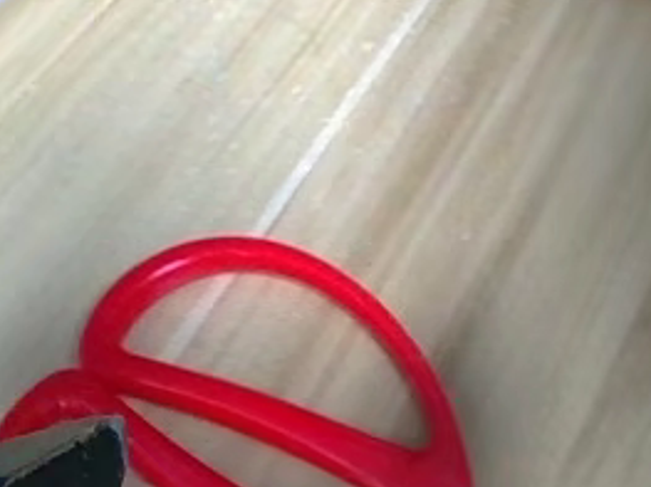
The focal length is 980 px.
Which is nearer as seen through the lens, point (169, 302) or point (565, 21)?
point (169, 302)

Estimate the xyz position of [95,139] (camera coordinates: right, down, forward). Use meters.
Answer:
(-0.054, -0.024, 0.237)

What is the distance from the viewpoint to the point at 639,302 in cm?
19.7

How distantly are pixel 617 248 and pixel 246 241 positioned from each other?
0.257 feet

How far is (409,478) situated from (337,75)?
10.6cm

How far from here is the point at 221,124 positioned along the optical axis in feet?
0.775

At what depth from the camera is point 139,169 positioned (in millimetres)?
231

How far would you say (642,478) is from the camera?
17.5 cm

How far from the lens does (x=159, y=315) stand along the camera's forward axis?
0.681 feet

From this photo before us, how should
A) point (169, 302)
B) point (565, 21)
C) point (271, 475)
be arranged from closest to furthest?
1. point (271, 475)
2. point (169, 302)
3. point (565, 21)

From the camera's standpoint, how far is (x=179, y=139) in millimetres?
235

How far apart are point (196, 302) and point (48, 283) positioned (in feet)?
0.110

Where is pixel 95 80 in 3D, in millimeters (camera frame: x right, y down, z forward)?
(-56, -39, 248)

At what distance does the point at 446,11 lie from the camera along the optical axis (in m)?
0.250

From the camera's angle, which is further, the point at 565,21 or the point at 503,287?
the point at 565,21

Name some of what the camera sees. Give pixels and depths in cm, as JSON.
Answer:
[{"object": "red scissors", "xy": [320, 485], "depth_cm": 18.1}]

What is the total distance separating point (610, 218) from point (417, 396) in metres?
0.059

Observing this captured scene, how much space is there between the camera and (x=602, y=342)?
0.631 ft
